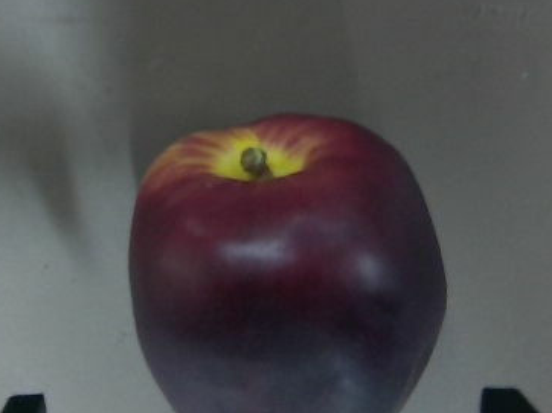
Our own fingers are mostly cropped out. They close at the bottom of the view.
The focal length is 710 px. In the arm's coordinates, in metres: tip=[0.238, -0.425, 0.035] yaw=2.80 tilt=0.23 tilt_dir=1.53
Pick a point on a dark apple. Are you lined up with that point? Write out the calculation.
Dark apple: pixel (285, 268)
Spot straight below the gripper: (258, 404)
Offset right in the image ≈ 0.005 m
Offset up in the image ≈ 0.033 m
Image right, in the arm's axes = (cos(yaw), sin(yaw)) = (cos(2.80), sin(2.80)) = (-0.942, 0.335)
Image up, in the arm's axes = (-sin(yaw), cos(yaw)) = (-0.335, -0.942)
Move = offset right × image right + offset up × image up = 0.005 × (-0.942, 0.335) + 0.033 × (-0.335, -0.942) = (-0.016, -0.029) m
Target = tip + move = (0.238, -0.425) + (-0.016, -0.029) = (0.222, -0.454) m
Distance to move = √((-0.016)² + (-0.029)²) = 0.033 m
Lined up (within 0.02 m)? 0.033 ≥ 0.02, so no
